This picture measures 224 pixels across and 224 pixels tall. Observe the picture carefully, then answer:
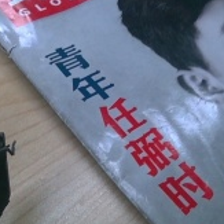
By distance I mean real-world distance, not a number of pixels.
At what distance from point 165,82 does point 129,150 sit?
0.132ft

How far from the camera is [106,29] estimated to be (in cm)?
16.0

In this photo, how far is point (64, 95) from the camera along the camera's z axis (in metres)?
0.133

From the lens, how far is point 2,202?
3.25 inches

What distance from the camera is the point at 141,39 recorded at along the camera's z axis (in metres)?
0.157

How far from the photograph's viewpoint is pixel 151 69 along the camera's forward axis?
0.147 m

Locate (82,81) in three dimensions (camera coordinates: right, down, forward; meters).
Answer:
(-0.013, -0.014, 0.138)

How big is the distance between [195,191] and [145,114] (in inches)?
1.52

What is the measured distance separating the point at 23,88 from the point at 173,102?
0.070m

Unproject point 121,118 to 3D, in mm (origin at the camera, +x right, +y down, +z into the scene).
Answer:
(4, 3, 129)

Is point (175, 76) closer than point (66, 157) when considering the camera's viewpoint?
No

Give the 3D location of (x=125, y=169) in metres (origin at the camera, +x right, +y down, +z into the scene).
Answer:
(0.005, 0.023, 0.117)

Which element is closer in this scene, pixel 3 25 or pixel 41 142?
pixel 41 142

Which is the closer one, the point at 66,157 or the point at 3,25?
the point at 66,157

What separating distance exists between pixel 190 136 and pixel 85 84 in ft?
0.170

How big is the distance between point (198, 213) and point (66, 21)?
11.5 cm

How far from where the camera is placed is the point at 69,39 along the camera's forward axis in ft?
0.505

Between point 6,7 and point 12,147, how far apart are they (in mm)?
83

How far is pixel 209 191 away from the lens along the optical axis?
0.115m

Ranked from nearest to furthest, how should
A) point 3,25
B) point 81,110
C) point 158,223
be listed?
point 158,223 < point 81,110 < point 3,25

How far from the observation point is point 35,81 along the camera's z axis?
136 mm

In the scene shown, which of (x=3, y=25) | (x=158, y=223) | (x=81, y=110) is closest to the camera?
(x=158, y=223)

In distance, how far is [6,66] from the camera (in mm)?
148
